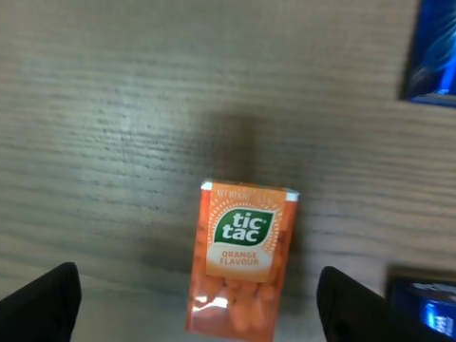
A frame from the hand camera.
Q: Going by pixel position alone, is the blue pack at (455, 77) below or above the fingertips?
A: above
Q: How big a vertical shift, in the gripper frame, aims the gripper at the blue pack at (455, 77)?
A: up 56 millimeters
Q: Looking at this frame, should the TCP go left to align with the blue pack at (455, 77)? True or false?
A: false
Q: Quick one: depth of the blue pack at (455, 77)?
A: 110 millimeters
